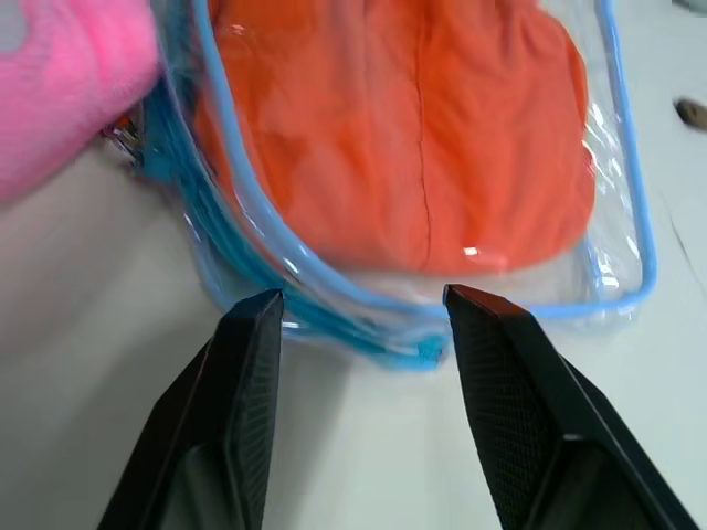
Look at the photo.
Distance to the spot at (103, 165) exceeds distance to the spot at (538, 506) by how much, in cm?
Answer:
about 7 cm
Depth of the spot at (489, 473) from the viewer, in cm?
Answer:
about 8 cm
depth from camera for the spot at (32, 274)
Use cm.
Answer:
about 12 cm
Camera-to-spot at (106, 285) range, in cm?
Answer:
about 13 cm
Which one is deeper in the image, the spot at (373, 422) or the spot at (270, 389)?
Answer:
the spot at (373, 422)
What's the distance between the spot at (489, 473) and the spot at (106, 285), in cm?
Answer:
about 11 cm
